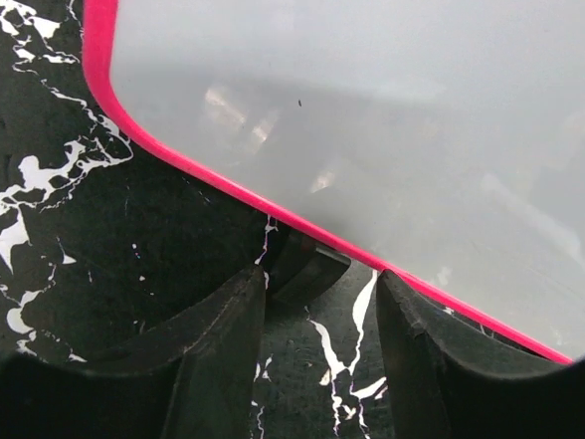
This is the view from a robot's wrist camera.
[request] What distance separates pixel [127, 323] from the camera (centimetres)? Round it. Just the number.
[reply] 16
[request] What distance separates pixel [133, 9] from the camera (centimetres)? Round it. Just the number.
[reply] 13
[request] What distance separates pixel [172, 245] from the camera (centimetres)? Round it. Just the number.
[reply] 16
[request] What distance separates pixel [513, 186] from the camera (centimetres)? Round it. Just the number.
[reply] 17
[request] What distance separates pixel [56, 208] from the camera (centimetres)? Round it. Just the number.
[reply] 15
